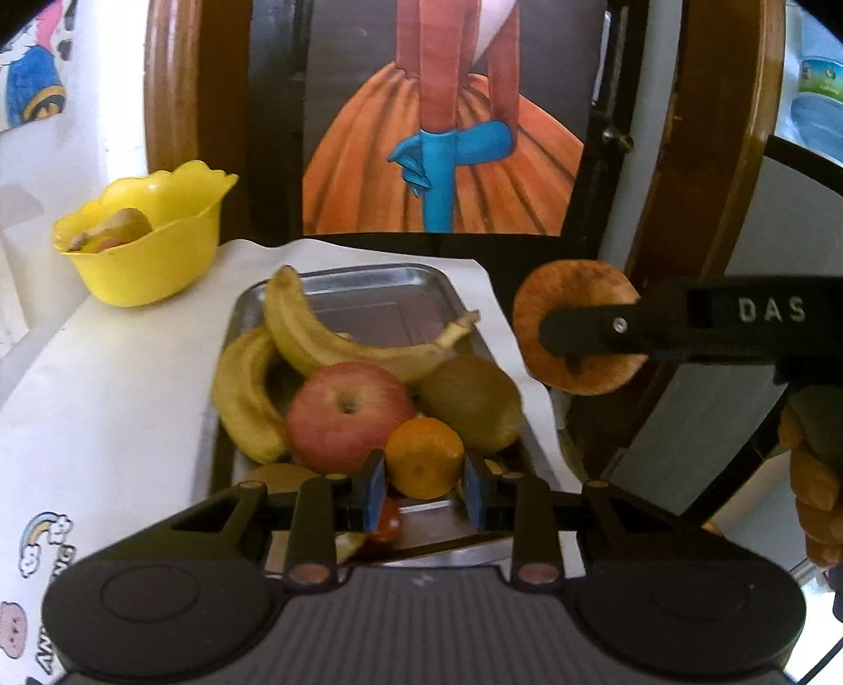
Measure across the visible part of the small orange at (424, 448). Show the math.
True span ≈ 3.0 cm
Edges: (417, 498), (429, 418)
Span in pixels = √((429 − 417)² + (498 − 418)²) = 81 px
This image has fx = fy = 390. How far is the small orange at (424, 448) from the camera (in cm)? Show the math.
Depth = focal length × true span / span in pixels = 390 × 3.0 / 81 = 14.4 cm
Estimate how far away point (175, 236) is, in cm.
28.1
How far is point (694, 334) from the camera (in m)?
0.082
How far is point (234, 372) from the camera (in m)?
0.223
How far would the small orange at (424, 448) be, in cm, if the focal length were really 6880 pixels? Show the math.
Depth = focal length × true span / span in pixels = 6880 × 3.0 / 81 = 254.8 cm
